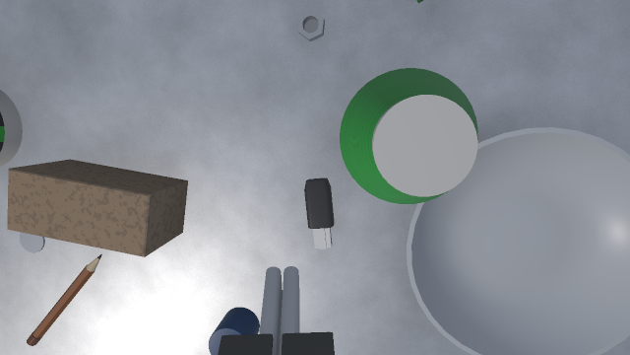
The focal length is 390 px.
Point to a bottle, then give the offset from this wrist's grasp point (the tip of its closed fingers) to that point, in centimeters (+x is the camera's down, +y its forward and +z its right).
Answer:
[409, 136], offset (-5.4, -4.3, 4.0)

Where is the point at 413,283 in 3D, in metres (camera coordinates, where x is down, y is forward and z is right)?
(0.066, 0.244, 0.061)

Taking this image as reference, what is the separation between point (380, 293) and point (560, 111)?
0.552 feet

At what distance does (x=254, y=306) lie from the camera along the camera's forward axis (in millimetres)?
296

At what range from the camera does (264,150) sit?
27.6 centimetres

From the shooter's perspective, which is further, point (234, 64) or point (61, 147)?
point (61, 147)

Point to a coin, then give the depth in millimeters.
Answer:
(31, 242), 308 millimeters

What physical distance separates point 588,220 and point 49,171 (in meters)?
0.34

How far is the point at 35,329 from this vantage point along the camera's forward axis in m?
0.32

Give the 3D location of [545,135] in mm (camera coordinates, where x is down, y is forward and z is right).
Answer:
(-24, 225, 132)

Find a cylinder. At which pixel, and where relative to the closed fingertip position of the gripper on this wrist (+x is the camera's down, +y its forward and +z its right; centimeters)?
(234,325), offset (6.0, 11.2, -4.2)

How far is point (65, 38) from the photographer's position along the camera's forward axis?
281 mm

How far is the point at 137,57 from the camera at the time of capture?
0.28 m

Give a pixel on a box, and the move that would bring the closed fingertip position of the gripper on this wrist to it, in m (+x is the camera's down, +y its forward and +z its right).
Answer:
(96,205), offset (-0.025, 0.080, -0.119)

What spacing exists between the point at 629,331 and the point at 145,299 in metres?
0.33

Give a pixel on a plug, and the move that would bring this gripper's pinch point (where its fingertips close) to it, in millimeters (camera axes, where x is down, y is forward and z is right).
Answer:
[319, 211], offset (-19, 105, 16)

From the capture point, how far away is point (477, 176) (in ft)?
0.82

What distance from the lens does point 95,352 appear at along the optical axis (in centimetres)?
31.9

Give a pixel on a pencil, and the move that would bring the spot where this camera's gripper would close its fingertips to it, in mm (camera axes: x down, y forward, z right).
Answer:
(63, 302), offset (54, 147, -183)

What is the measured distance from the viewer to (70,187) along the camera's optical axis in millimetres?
239

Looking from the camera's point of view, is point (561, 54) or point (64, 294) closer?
point (561, 54)

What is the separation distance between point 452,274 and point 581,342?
0.08 meters

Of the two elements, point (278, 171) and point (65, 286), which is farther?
point (65, 286)
